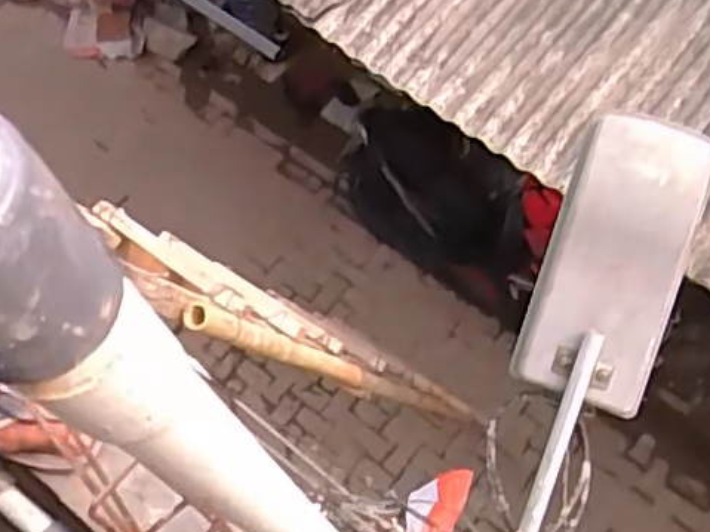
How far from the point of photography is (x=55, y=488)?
35.22 inches

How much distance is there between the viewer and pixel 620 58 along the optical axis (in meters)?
1.89

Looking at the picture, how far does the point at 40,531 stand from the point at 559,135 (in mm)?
1352

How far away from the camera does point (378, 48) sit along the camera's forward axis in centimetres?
206.8

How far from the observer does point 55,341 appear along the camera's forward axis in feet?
0.51

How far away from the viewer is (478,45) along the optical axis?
199.1 cm

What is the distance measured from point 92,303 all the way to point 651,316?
76.8 cm

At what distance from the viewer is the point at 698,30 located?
1862 mm

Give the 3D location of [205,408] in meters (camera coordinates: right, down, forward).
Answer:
(-0.040, 0.038, 0.237)

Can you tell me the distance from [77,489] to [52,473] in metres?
0.03

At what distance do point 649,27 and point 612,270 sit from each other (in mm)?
1255

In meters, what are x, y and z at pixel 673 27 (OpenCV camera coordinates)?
(0.726, -0.543, 1.864)

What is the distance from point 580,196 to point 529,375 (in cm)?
19.5

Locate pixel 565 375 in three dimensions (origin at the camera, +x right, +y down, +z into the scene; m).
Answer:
(0.217, 0.112, 0.872)

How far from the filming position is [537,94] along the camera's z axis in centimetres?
192.7

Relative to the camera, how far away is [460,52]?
78.25 inches

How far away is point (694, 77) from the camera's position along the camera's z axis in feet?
6.00
